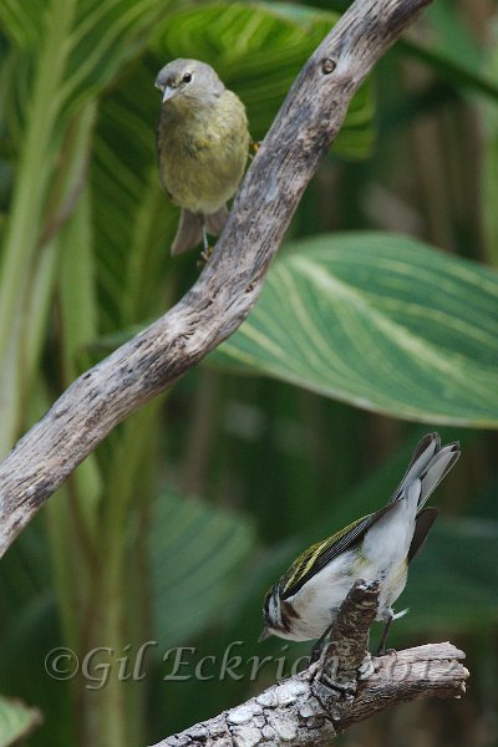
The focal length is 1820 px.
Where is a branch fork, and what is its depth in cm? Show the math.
Position in the image: (334, 687)
Endpoints: (157, 745), (451, 645)
Span in the image = sqrt((451 - 157)**2 + (745 - 645)**2) = 311 px
Actual span ~ 13.1 cm
Distance from the camera = focal length * actual span / span in the image = 1820 * 13.1 / 311 = 76.7 cm
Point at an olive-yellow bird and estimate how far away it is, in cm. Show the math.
Position in the image: (198, 147)
Endpoints: (196, 60), (206, 254)
Span in the image = sqrt((206 - 196)**2 + (254 - 60)**2) = 194 px
Actual span ~ 11.1 cm
Distance from the camera = focal length * actual span / span in the image = 1820 * 11.1 / 194 = 104.1 cm
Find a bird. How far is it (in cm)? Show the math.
Position in the image: (361, 555)
Endpoints: (264, 638), (458, 443)
Span in the image = sqrt((458 - 264)**2 + (638 - 443)**2) = 275 px
Actual span ~ 11.4 cm
Distance from the camera = focal length * actual span / span in the image = 1820 * 11.4 / 275 = 75.4 cm
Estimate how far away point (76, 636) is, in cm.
137.0
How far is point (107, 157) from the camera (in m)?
1.427
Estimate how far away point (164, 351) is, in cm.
84.7
